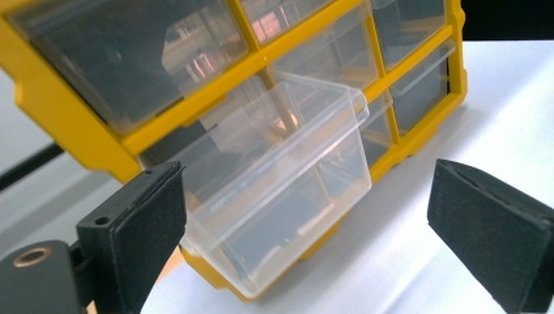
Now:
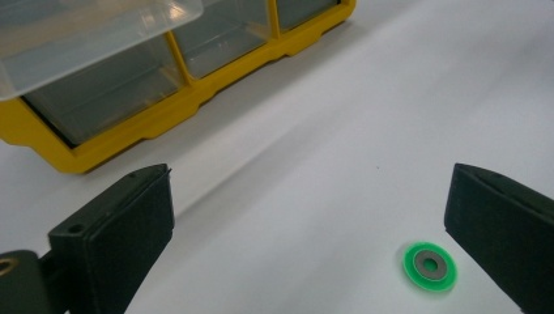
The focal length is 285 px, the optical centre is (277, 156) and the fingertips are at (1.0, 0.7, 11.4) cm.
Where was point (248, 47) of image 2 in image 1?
[374, 159]
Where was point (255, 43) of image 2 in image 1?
[379, 153]
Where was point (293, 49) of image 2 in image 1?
[415, 149]
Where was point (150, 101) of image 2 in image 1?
[300, 225]
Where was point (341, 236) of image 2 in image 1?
out of view
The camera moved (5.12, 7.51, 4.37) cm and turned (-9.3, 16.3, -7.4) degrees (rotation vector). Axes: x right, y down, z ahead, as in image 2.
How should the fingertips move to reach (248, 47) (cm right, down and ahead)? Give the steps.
In image 1: (374, 159)
Lens distortion: small
Corrected for the turn = (374, 159) rotated by (9.3, -16.3, 7.4) degrees = (292, 120)
Disparity in y = 120 - 47 = 73 px
Pixels from centre = 120 - 156 = -36 px
Depth = (focal length * move down - pixels from centre * move ahead) / disparity = (285 * 7.51 - (-36) * 4.37) / 73 = (2140.35 - (-157.32)) / 73 = 2297.67 / 73 = 31.5 cm
Right of the camera = (x - centre x) * depth / focal length = (248 - 277) * 31.5 / 285 = -3.2 cm
Down from the camera = (y - centre y) * depth / focal length = (47 - 156) * 31.5 / 285 = -12.0 cm
From the fingertips = (right, down, depth) - fingertips = (-3.2, -12.0, 31.5) - (1.0, 0.7, 11.4) = (-4.2, -12.7, 20.1) cm
If I closed now, would that point be between the fingertips? no
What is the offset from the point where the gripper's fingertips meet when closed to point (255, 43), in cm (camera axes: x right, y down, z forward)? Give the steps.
In image 1: (379, 153)
Lens distortion: small
Corrected for the turn = (379, 153) rotated by (9.3, -16.3, 7.4) degrees = (297, 115)
Disparity in y = 115 - 43 = 72 px
Pixels from centre = 115 - 156 = -41 px
Depth = (focal length * move down - pixels from centre * move ahead) / disparity = (285 * 7.51 - (-41) * 4.37) / 72 = (2140.35 - (-179.17)) / 72 = 2319.52 / 72 = 32.2 cm
Right of the camera = (x - centre x) * depth / focal length = (255 - 277) * 32.2 / 285 = -2.5 cm
Down from the camera = (y - centre y) * depth / focal length = (43 - 156) * 32.2 / 285 = -12.8 cm
From the fingertips = (right, down, depth) - fingertips = (-2.5, -12.8, 32.2) - (1.0, 0.7, 11.4) = (-3.5, -13.5, 20.8) cm
If I closed now, would that point be between the fingertips? no
